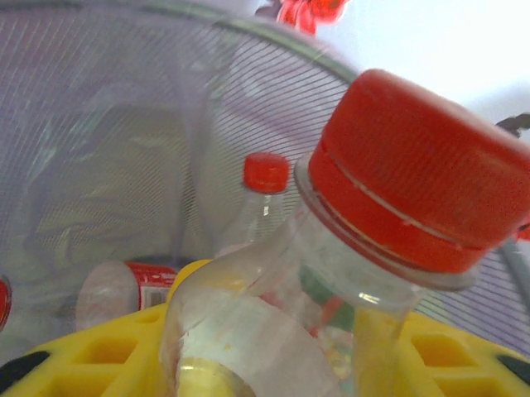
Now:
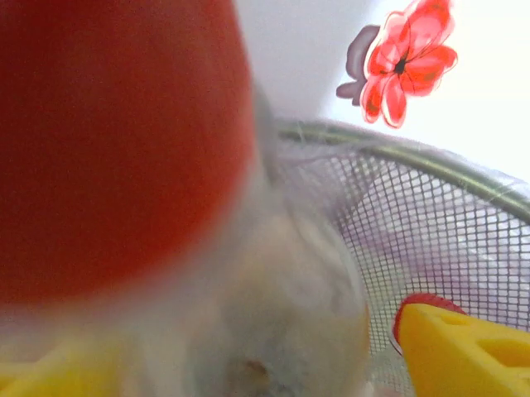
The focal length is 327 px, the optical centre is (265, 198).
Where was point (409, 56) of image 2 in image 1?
out of view
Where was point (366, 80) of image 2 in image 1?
[281, 4]
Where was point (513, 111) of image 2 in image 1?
[396, 40]
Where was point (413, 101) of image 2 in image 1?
[321, 26]
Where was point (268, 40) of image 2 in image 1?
out of view
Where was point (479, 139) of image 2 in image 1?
[372, 64]
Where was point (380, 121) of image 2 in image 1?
hidden
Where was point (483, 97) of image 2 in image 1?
[375, 26]
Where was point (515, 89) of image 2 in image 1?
[398, 20]
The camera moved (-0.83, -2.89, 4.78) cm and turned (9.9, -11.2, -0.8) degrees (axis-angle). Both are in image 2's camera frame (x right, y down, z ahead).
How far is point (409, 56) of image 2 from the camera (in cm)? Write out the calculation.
Match in image 1: out of view, so can't triangulate
Depth ≈ 27.8 cm
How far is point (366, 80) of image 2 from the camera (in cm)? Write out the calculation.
Match in image 1: (281, 4)
Lens distortion: small
With the camera's turn undone = (281, 4) rotated by (-9.9, 11.2, 0.8) degrees = (345, 70)
Disparity in x = 345 - 366 = -21 px
Pixels from centre = 345 - 265 = 80 px
Depth = (focal length * move right - pixels from centre * move ahead) / disparity = (327 * (-0.83) - 80 * 4.78) / (-21) = (-271.41 - 382.4) / (-21) = -653.81 / (-21) = 31.1 cm
